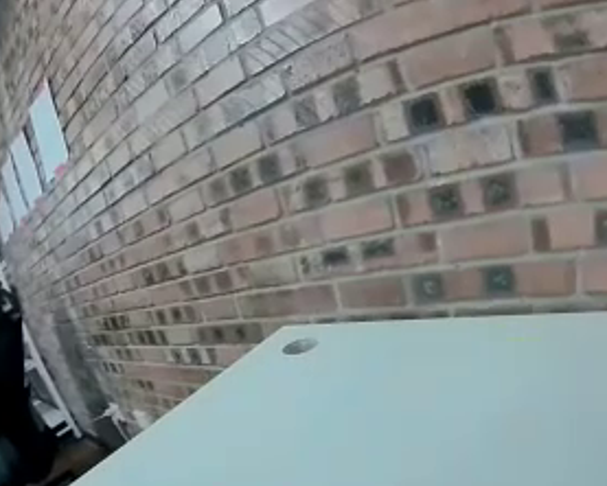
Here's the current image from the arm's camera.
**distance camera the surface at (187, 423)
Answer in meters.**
Close to 0.332 meters.

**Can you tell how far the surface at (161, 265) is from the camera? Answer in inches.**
The surface at (161, 265) sits about 30.9 inches away.

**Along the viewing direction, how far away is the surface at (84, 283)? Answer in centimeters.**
Somewhere near 103.8 centimeters.

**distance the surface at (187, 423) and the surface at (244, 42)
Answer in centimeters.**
Roughly 60.0 centimeters.

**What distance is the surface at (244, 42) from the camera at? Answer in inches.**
Looks like 21.7 inches.

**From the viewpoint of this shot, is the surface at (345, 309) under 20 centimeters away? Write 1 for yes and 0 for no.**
0

